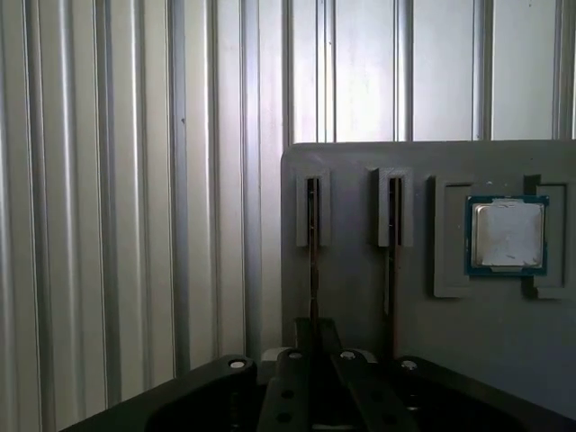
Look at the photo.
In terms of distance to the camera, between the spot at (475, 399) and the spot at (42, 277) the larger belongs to the spot at (42, 277).
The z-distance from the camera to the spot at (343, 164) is 17.6 cm.
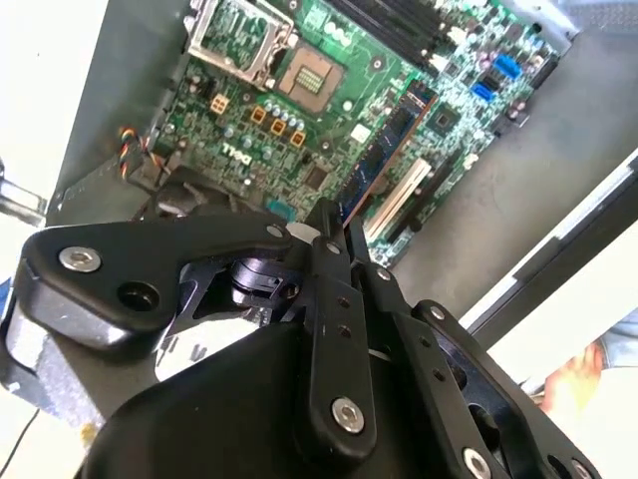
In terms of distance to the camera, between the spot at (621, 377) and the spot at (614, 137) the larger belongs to the spot at (621, 377).
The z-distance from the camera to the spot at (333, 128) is 32.9 cm.
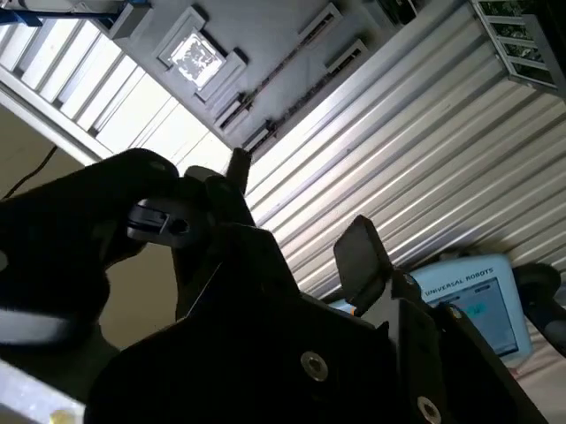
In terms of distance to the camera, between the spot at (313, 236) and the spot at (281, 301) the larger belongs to the spot at (313, 236).
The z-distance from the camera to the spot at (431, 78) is 32.7 cm.
